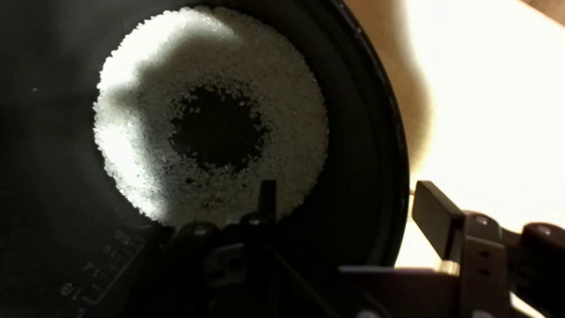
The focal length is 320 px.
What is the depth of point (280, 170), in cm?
28.5
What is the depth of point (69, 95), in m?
0.24
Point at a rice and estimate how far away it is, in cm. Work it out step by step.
Location: (201, 50)
Endpoints: (94, 122), (326, 110)
Apparent size = sqrt((326 - 94)^2 + (122 - 110)^2) = 232 px
Actual size ≈ 19.4 cm
Distance = focal length * actual size / apparent size = 320 * 19.4 / 232 = 26.8 cm
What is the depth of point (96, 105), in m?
0.27
